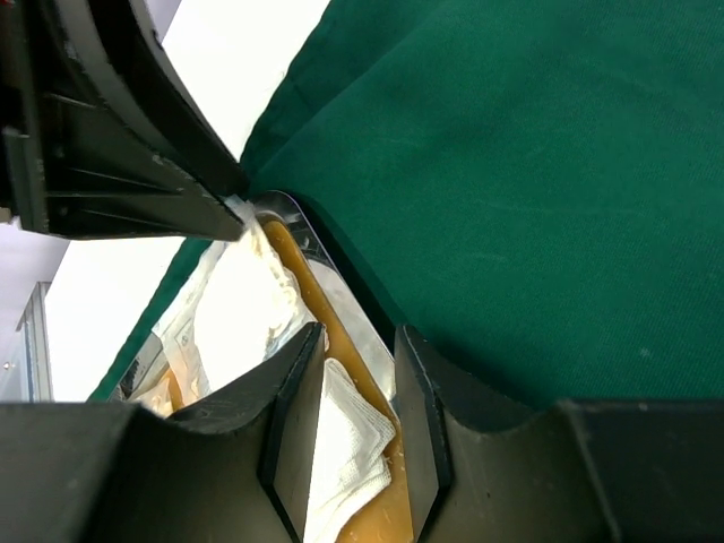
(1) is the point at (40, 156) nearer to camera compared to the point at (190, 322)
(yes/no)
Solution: Yes
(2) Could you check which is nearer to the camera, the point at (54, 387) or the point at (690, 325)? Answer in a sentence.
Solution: The point at (690, 325) is closest.
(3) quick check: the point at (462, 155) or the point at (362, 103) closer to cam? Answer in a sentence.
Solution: The closer one is the point at (462, 155).
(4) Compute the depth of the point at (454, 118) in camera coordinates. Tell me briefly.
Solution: Roughly 165 millimeters from the viewpoint.
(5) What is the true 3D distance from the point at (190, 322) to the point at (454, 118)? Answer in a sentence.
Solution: It comes to 173 millimeters.
